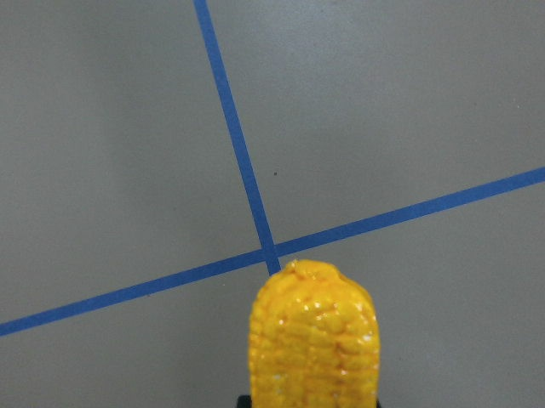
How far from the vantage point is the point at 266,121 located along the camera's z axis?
0.307 metres

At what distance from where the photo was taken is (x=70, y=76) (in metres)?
0.324

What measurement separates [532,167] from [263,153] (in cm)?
19.8

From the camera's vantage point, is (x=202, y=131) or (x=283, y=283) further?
(x=202, y=131)

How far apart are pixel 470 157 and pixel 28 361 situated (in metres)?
0.386

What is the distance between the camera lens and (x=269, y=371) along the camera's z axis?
0.135 meters

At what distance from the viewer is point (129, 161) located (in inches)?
12.50

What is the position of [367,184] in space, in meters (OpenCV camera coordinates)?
(0.072, -0.013, 0.298)

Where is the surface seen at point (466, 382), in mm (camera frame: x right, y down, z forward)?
(142, 132, 286)

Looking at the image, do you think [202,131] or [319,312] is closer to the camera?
[319,312]

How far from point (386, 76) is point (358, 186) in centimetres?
8.6

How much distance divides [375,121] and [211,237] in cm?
15.5

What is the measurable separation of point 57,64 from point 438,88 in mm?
306

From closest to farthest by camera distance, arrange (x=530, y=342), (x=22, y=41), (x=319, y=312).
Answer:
(x=319, y=312) < (x=530, y=342) < (x=22, y=41)

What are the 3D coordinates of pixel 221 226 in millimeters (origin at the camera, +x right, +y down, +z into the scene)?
(-40, 19, 308)

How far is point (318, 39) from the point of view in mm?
304

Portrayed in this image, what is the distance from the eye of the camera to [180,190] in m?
0.312

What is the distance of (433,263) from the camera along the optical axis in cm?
29.1

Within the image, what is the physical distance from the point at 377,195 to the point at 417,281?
0.231ft

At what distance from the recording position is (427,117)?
0.966 feet

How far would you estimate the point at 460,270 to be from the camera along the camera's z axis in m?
0.289

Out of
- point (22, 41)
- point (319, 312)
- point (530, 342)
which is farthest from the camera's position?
point (22, 41)
